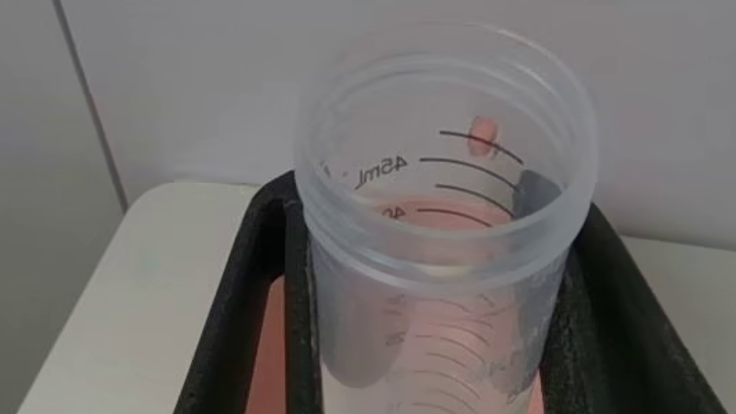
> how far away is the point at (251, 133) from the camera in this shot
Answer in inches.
17.1 in.
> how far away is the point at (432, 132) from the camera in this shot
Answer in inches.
4.9 in.
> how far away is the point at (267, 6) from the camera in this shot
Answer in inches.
14.9 in.
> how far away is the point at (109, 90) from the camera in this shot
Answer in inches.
17.0 in.
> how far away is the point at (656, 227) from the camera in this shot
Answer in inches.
16.9 in.
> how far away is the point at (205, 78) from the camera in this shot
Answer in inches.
16.3 in.
